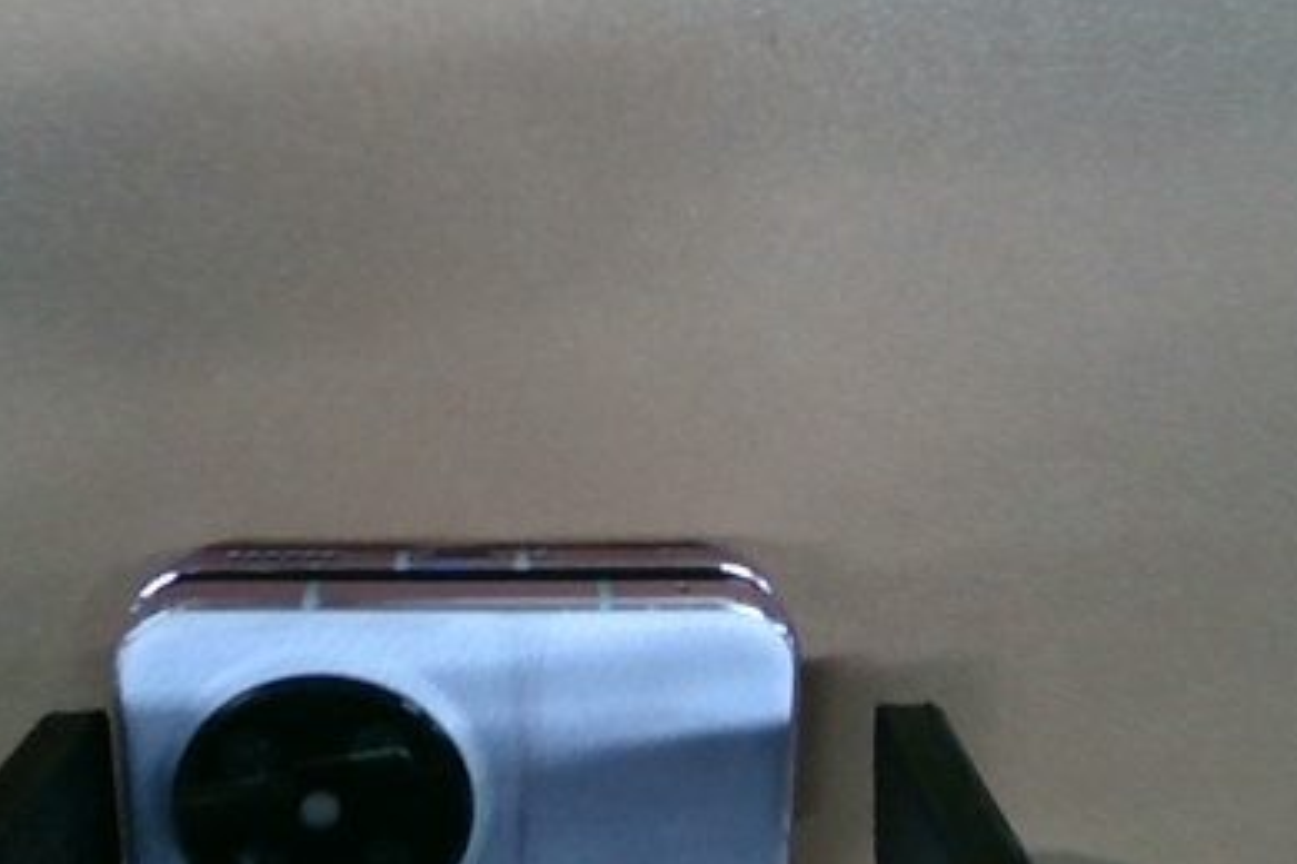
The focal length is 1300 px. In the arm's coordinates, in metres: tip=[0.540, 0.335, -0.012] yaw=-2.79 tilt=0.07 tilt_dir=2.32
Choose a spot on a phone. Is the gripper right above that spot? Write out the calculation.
Phone: pixel (461, 805)
Spot straight below the gripper: (496, 728)
Offset right in the picture: about -0.003 m
Offset up in the picture: about 0.006 m, ignoring height (the point only appears below the landing spot because of the viewpoint)
Picture right, in the arm's axes = (cos(yaw), sin(yaw)) = (cos(-2.79), sin(-2.79)) = (-0.939, -0.344)
Picture up, in the arm's axes = (-sin(yaw), cos(yaw)) = (0.344, -0.939)
Move = offset right * picture right + offset up * picture up = -0.003 * (-0.939, -0.344) + 0.006 * (0.344, -0.939) = (0.005, -0.005) m
Target = tip + move = (0.540, 0.335) + (0.005, -0.005) = (0.545, 0.330) m
Length of the move = sqrt(0.005^2 + (-0.005)^2) = 0.007 m
Lined up (within 0.02 m)? 0.007 < 0.02, so yes
